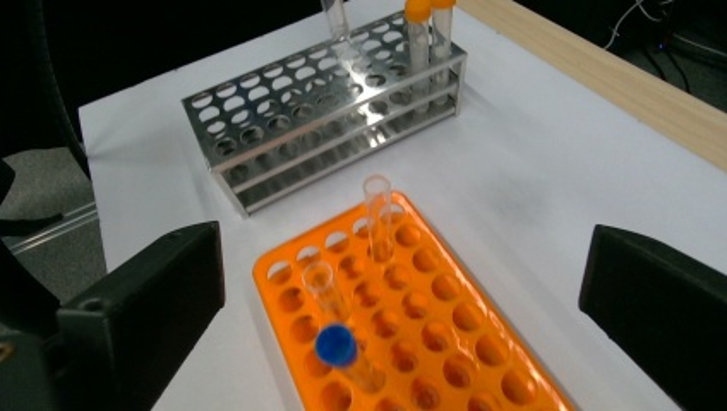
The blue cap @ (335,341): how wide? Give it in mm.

16

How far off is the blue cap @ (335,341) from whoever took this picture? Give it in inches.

6.1

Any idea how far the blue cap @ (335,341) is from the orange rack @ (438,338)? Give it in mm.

94

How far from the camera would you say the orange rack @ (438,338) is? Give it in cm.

22.4

